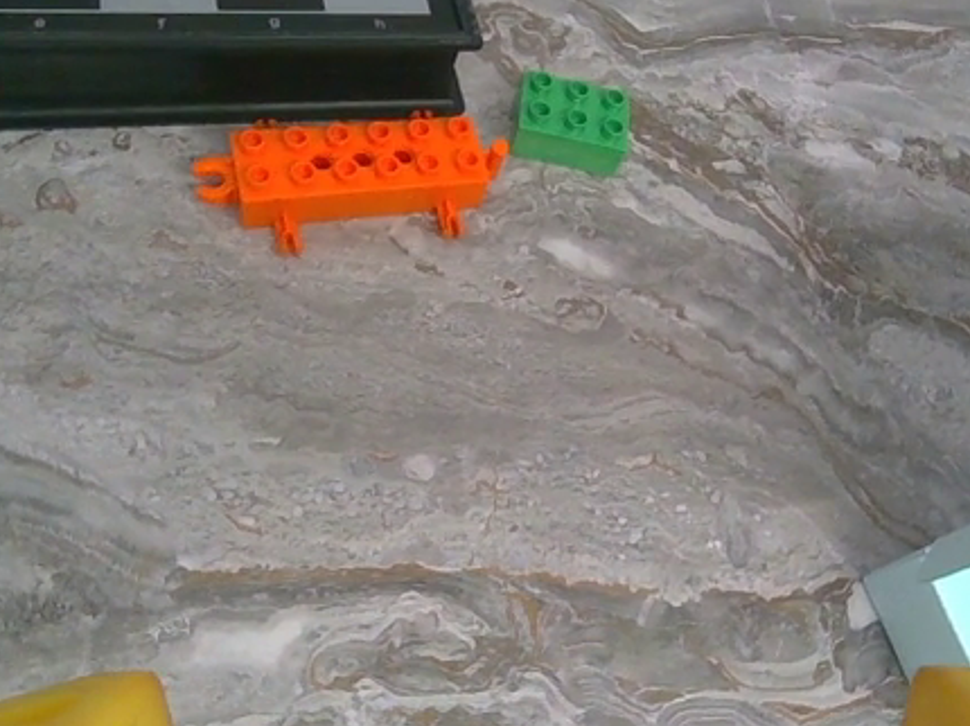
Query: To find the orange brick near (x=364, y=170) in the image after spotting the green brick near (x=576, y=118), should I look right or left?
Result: left
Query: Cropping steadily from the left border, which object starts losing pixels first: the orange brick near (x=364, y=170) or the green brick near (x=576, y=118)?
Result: the orange brick
